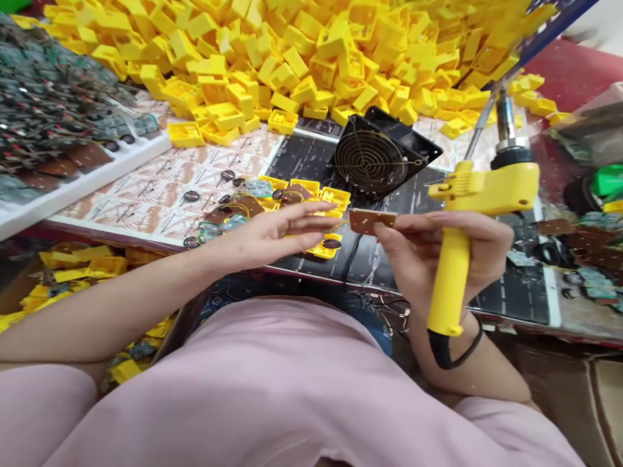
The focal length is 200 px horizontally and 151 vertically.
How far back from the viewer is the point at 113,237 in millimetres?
261

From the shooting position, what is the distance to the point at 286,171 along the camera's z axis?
0.336 meters

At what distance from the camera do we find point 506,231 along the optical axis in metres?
0.121

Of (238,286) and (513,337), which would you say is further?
(513,337)

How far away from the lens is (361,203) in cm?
33.5

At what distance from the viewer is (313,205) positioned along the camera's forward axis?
19.9 cm

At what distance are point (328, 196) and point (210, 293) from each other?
0.360 metres

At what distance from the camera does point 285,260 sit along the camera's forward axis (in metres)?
0.281

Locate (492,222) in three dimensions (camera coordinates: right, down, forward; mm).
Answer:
(104, -8, 121)

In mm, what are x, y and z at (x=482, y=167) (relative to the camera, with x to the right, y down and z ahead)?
(345, -177, 421)

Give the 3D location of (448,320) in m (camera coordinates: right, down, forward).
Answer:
(0.086, 0.073, 0.132)

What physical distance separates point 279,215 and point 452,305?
15.2 centimetres

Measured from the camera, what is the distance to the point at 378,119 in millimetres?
260

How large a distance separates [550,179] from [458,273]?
527mm

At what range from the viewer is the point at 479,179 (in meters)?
0.131

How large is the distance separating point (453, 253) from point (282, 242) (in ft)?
0.403

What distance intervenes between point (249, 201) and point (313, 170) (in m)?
0.145

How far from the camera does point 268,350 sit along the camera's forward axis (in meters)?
0.187

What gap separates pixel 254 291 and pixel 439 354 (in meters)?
0.342
